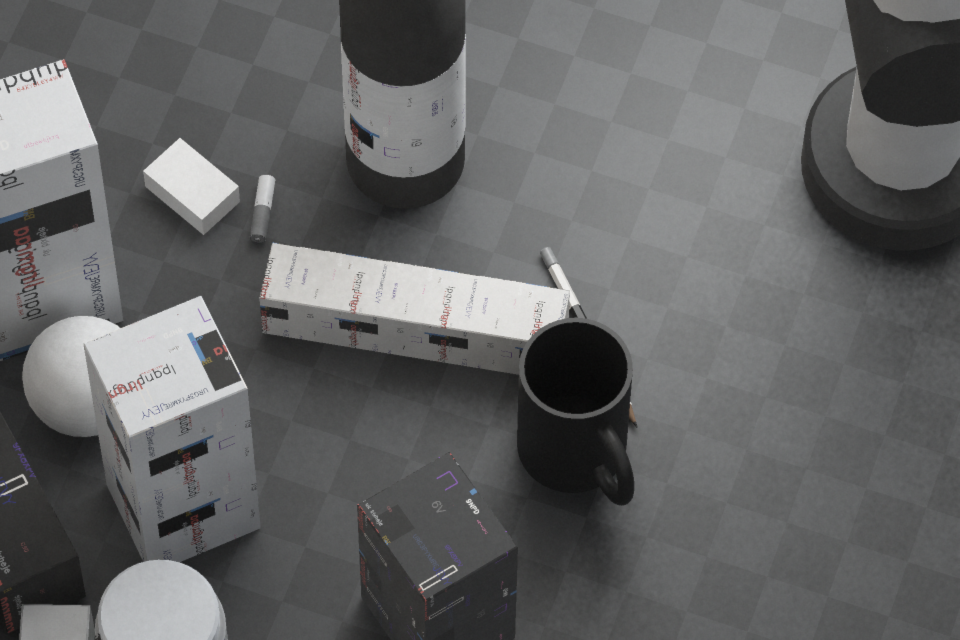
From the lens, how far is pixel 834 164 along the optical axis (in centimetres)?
267.6

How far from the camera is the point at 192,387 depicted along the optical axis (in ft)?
7.966

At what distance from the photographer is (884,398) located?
263.8 cm

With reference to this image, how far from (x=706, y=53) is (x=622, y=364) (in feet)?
0.949

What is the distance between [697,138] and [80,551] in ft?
1.576

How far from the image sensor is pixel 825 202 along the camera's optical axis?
2.679 meters

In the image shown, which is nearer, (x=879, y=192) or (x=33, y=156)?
(x=33, y=156)

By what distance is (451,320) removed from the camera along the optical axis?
8.559ft

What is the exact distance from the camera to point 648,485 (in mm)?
2609

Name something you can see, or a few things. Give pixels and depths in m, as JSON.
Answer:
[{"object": "mug", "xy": [576, 409], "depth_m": 2.629}, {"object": "box", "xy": [174, 433], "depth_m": 2.435}]

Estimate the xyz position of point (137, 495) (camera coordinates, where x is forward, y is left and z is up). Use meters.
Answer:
(2.480, 0.199, -0.102)

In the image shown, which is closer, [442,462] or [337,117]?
[442,462]

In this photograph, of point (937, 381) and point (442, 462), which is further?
point (937, 381)

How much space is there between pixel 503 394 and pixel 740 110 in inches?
10.06

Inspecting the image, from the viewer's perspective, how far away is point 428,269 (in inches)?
103.36

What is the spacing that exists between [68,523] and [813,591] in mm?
455

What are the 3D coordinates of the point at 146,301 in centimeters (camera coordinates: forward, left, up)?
(266.8, 20.9, 1.2)

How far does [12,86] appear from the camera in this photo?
248.5 cm
